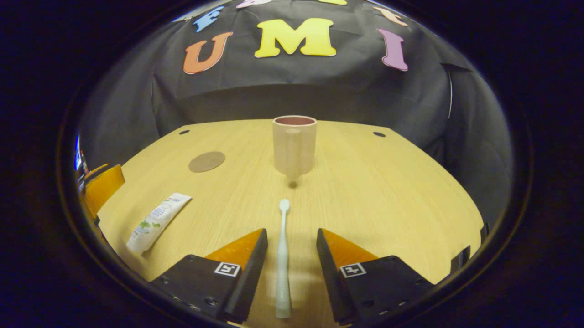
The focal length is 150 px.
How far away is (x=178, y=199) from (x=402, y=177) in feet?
1.510

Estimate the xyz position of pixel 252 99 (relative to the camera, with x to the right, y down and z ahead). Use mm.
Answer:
(-178, -338, 549)

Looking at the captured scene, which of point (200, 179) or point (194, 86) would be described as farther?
point (194, 86)

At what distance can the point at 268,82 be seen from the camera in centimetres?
50.3

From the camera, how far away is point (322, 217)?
7.49 inches

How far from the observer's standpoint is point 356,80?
1.535 feet

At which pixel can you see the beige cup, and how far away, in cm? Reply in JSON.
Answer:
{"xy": [294, 146], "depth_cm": 19.8}

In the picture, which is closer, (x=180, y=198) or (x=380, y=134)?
(x=180, y=198)

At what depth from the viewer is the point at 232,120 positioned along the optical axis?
0.610 m

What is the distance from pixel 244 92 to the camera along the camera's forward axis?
0.527m

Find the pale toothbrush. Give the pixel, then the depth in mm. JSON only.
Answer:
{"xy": [283, 254], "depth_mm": 133}

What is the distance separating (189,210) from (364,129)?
2.074 ft

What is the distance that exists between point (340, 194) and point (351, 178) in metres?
0.057

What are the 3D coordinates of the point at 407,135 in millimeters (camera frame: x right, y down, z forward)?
(612, -197, 586)

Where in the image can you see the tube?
(157,221)

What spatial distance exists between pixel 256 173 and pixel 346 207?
0.177m

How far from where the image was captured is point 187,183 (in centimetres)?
23.8

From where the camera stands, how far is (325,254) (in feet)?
0.329

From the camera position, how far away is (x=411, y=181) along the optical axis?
25.1 cm

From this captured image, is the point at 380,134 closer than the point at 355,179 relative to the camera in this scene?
No
